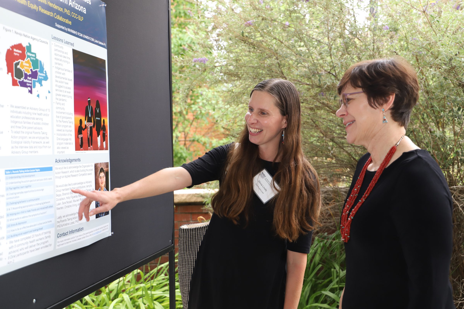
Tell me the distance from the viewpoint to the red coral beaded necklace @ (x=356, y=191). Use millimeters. 1420 millimeters
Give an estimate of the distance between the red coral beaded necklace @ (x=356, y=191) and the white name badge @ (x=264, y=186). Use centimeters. 31 centimeters
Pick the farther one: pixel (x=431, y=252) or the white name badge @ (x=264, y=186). the white name badge @ (x=264, y=186)
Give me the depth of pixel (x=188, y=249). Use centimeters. 175 centimeters
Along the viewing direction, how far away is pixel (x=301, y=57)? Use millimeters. 2269 millimeters
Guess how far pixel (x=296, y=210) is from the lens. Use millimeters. 1570 millimeters
